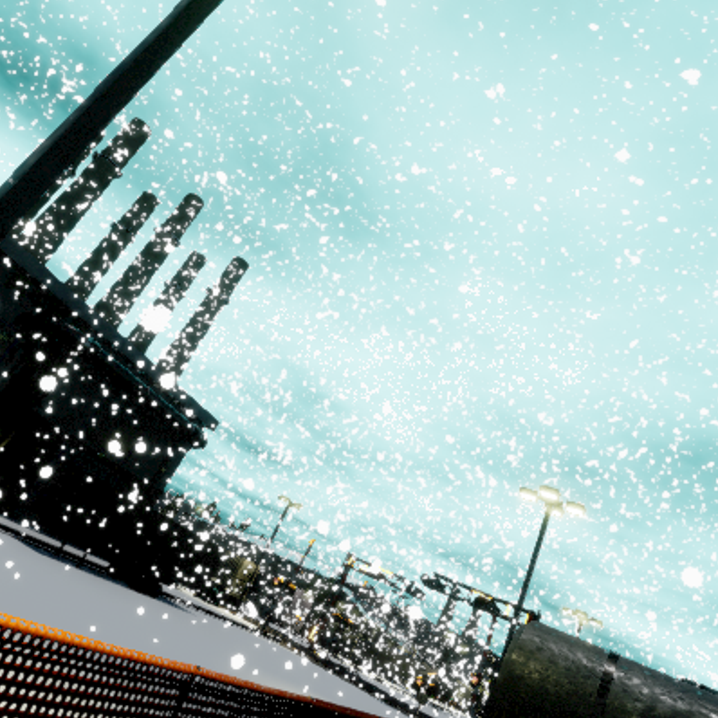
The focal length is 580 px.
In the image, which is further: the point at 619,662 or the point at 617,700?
the point at 619,662

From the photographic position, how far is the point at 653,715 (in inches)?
279

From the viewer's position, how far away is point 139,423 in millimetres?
35808

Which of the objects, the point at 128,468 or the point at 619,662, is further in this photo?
the point at 128,468

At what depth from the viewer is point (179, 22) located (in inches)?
189

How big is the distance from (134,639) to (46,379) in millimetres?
15438

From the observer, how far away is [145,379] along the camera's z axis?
3550cm

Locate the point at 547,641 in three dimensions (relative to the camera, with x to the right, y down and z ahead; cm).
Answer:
(264, 396, 812)

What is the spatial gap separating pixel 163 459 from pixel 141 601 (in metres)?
13.4

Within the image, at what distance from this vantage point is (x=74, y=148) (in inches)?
168

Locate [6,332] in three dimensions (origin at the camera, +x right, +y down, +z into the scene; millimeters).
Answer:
(-17209, -1276, 28249)

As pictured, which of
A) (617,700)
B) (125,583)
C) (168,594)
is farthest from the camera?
(168,594)

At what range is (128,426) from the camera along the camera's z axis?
3528 centimetres

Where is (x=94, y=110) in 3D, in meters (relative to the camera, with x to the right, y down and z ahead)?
(-1.99, -1.86, 4.33)

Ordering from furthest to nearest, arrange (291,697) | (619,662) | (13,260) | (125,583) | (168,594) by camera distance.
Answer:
(168,594) → (125,583) → (13,260) → (291,697) → (619,662)

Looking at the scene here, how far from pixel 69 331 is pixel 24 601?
18.6 m

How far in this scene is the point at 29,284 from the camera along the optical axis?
28.6m

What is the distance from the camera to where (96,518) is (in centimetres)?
2590

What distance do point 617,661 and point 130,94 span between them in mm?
8802

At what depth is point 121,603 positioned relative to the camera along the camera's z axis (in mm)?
21655

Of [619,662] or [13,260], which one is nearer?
[619,662]

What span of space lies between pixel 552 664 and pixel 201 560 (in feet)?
90.7

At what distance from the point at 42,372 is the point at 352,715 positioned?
25680 mm
